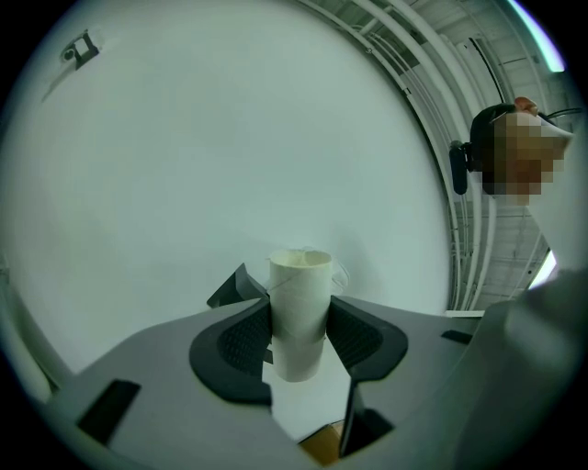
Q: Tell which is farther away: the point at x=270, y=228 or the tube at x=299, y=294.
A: The point at x=270, y=228.
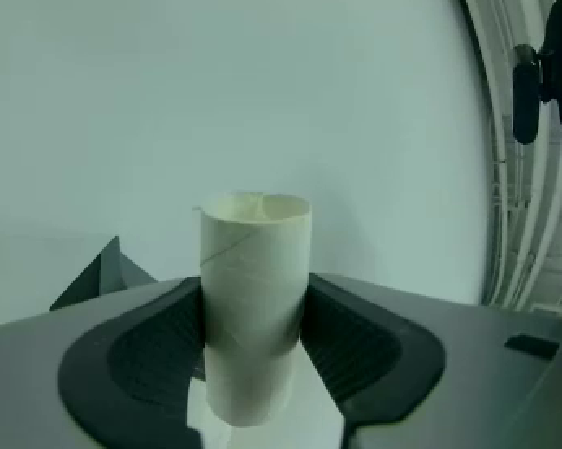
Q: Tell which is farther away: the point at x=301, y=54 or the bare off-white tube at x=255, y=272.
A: The point at x=301, y=54.
